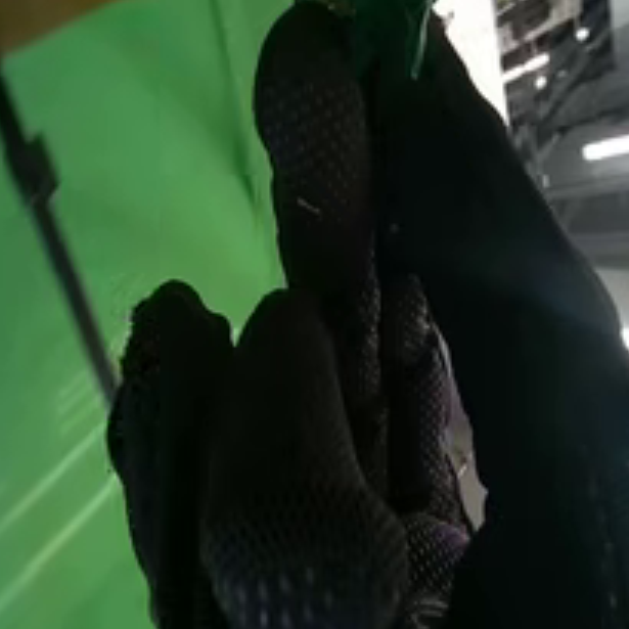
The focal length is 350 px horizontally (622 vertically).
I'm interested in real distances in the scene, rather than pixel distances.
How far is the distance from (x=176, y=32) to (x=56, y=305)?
58.5 cm

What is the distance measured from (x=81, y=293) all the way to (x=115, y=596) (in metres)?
1.00

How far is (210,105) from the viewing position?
1152 mm

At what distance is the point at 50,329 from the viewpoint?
100.3cm

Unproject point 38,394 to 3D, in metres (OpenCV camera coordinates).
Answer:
(-0.814, 0.132, 1.000)

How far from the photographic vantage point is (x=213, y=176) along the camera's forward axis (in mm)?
1179

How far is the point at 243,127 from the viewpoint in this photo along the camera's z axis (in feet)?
4.02

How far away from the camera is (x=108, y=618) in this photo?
1.10 m

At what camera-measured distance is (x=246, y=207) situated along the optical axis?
125.7cm

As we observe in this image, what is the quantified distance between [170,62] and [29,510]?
866 millimetres

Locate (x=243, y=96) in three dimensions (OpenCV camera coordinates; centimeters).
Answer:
(-25.0, -43.2, 122.1)

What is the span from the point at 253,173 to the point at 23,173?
939 millimetres

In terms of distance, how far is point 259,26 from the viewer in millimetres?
1236

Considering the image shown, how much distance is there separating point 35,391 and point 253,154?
0.78 meters

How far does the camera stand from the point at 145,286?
1099 mm

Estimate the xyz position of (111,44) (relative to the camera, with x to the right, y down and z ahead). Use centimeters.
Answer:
(-57.5, -43.1, 97.1)

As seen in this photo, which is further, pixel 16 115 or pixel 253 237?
pixel 253 237

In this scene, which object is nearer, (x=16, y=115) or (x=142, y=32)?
(x=16, y=115)

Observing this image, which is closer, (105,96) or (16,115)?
(16,115)

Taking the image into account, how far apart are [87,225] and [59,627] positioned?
27.67 inches

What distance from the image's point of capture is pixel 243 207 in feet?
4.10
